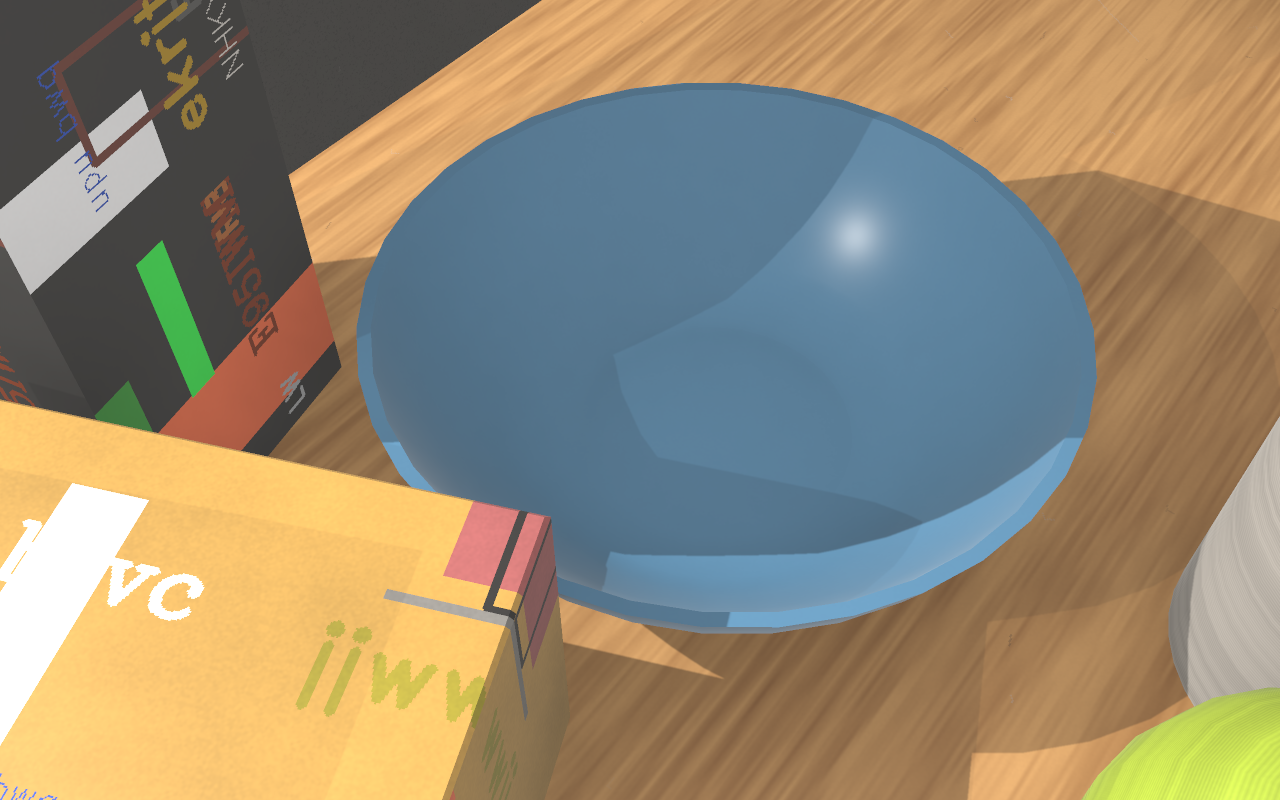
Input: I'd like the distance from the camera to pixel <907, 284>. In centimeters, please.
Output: 31.1 cm
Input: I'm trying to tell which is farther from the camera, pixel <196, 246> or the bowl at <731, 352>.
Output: the bowl at <731, 352>
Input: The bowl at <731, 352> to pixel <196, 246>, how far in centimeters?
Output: 13.1 cm
